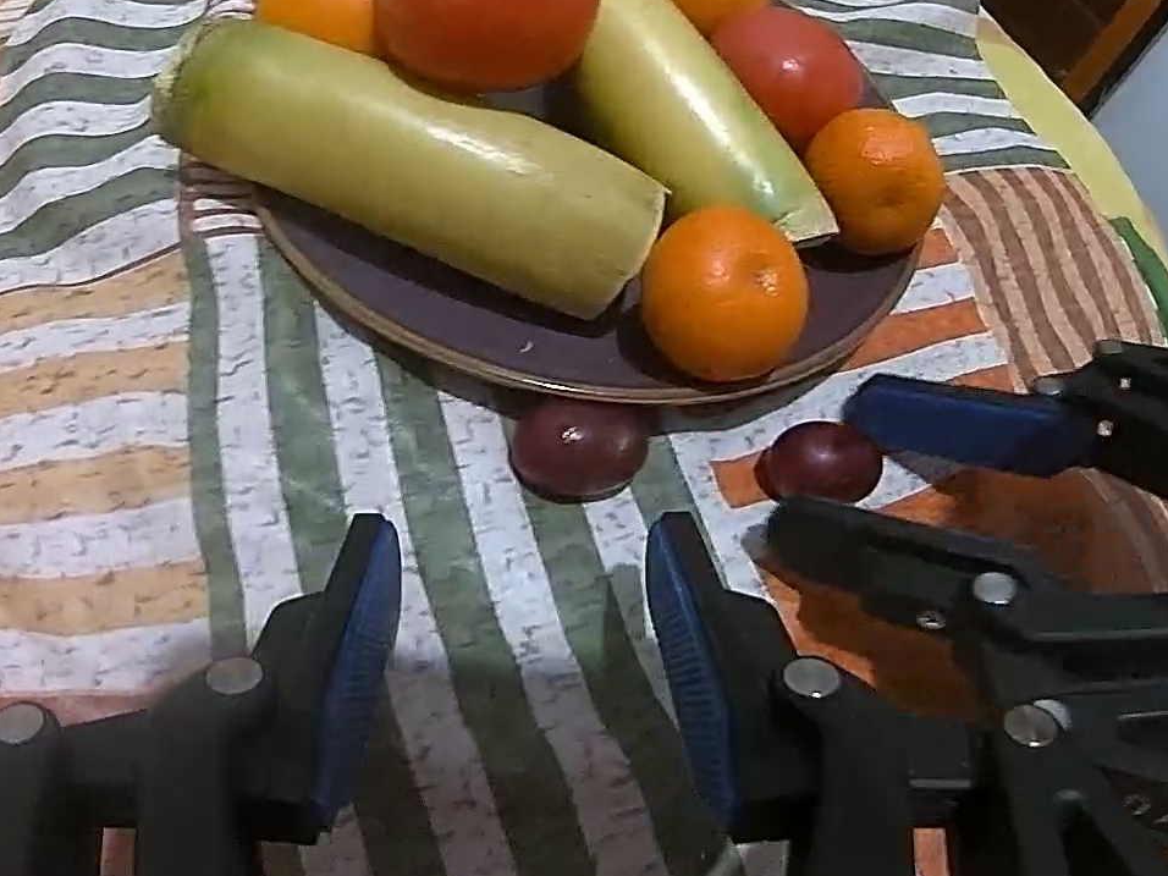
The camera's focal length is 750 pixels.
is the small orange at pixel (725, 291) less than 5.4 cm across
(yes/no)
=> yes
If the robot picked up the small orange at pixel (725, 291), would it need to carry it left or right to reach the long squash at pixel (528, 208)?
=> left
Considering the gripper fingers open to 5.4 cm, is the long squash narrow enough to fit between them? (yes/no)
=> yes
